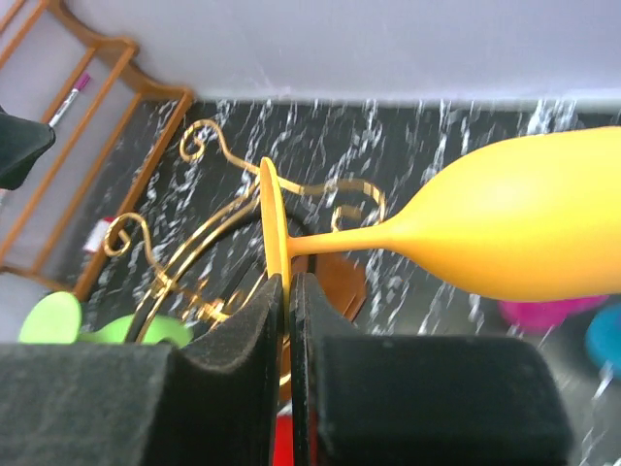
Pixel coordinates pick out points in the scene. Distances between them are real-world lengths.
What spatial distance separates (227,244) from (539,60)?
1.787 ft

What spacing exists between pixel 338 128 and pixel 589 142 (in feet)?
1.787

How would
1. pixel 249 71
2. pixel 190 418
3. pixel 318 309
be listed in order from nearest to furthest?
pixel 190 418 < pixel 318 309 < pixel 249 71

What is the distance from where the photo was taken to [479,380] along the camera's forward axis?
0.106 feet

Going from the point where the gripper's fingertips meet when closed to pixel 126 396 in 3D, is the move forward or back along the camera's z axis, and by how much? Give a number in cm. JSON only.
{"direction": "back", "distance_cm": 11.6}

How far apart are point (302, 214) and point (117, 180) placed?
1.535 ft

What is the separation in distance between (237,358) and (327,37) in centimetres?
62.6

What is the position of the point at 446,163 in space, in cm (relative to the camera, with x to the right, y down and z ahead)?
(20.4, -10.9, 57.1)

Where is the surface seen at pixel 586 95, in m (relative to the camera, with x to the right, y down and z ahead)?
(0.387, -0.198, 0.531)

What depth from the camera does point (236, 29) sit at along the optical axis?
25.35 inches

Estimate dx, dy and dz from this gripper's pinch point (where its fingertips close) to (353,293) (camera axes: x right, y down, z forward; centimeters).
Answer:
(6.8, 6.4, 38.9)

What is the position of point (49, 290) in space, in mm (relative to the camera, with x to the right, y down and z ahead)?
(-558, 115, 803)

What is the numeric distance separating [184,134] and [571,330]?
75.6 cm

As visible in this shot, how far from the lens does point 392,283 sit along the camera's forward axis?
53.5 centimetres

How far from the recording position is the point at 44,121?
748 mm

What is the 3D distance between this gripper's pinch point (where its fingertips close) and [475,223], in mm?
76

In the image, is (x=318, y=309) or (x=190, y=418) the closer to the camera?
(x=190, y=418)

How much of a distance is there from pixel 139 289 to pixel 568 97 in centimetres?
76.3

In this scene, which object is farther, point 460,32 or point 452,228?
point 460,32

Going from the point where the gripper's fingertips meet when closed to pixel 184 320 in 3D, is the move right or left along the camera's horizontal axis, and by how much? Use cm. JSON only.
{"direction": "left", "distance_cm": 20.3}

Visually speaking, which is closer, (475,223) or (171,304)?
(475,223)

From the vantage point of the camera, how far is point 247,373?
0.073 metres

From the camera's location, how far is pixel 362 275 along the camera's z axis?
21.62 inches

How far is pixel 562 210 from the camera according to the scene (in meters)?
0.140

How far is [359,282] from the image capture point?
543mm

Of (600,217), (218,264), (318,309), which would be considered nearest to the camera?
(318,309)

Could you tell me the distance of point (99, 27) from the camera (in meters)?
0.749
